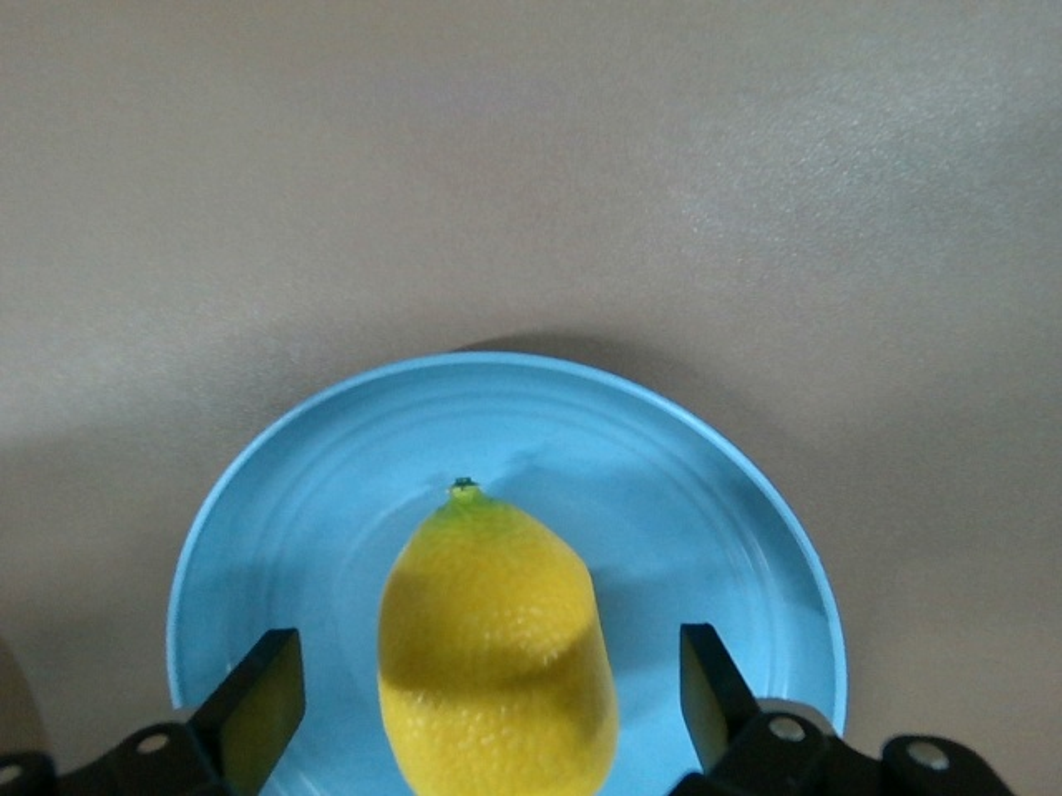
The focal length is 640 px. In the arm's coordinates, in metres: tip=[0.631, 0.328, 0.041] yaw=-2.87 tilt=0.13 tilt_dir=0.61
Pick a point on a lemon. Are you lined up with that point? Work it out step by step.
Lemon: pixel (495, 675)
Spot straight below the gripper: (492, 634)
Gap right in the picture: about 0.005 m
Gap up in the picture: about 0.003 m
Picture right, in the arm's axes = (cos(yaw), sin(yaw)) = (cos(-2.87), sin(-2.87)) = (-0.963, -0.268)
Picture up, in the arm's axes = (-sin(yaw), cos(yaw)) = (0.268, -0.963)
Move = gap right * picture right + gap up * picture up = 0.005 * (-0.963, -0.268) + 0.003 * (0.268, -0.963) = (-0.004, -0.004) m
Goal = tip + move = (0.631, 0.328) + (-0.004, -0.004) = (0.627, 0.324) m
Distance to move = sqrt((-0.004)^2 + (-0.004)^2) = 0.006 m
Lined up (within 0.02 m)? 0.006 < 0.02, so yes
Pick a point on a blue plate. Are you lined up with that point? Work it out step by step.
Blue plate: pixel (684, 534)
Spot straight below the gripper: (492, 634)
Gap right in the picture: about 0.051 m
Gap up in the picture: about 0.016 m
Picture right, in the arm's axes = (cos(yaw), sin(yaw)) = (cos(-2.87), sin(-2.87)) = (-0.963, -0.268)
Picture up, in the arm's axes = (-sin(yaw), cos(yaw)) = (0.268, -0.963)
Move = gap right * picture right + gap up * picture up = 0.051 * (-0.963, -0.268) + 0.016 * (0.268, -0.963) = (-0.045, -0.029) m
Goal = tip + move = (0.631, 0.328) + (-0.045, -0.029) = (0.586, 0.299) m
Distance to move = sqrt((-0.045)^2 + (-0.029)^2) = 0.054 m
Lined up (within 0.02 m)? 0.054 >= 0.02, so no
